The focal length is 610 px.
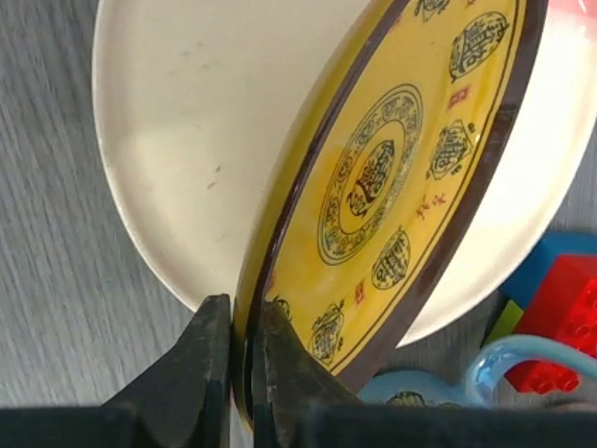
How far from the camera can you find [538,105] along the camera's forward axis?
26.2cm

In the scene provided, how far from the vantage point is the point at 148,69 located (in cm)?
18.7

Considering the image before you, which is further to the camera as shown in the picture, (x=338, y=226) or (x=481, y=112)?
(x=481, y=112)

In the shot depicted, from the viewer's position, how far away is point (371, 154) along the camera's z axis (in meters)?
0.17

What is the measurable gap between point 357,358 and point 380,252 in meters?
0.04

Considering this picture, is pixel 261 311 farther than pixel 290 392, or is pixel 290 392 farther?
pixel 261 311

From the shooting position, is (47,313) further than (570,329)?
No

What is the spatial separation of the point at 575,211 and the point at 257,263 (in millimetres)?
230

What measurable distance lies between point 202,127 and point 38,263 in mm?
71

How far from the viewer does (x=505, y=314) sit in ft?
0.95

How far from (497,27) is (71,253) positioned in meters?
0.15

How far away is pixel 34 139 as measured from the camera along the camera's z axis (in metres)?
0.19

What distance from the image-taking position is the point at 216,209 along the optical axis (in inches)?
8.37

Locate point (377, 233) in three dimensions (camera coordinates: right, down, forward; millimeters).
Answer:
(24, 3, 194)

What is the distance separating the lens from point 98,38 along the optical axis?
0.570 ft

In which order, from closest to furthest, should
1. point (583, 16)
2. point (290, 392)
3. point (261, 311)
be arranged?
point (290, 392), point (261, 311), point (583, 16)

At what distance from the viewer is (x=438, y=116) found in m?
0.19

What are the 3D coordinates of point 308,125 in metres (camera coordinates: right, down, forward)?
(0.002, -0.019, 0.119)

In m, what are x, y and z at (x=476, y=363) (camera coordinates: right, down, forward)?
(0.077, 0.061, 0.271)

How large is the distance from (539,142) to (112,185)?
0.593ft

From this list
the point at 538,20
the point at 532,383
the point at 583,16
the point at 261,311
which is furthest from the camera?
the point at 532,383

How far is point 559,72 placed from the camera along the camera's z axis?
0.26 m
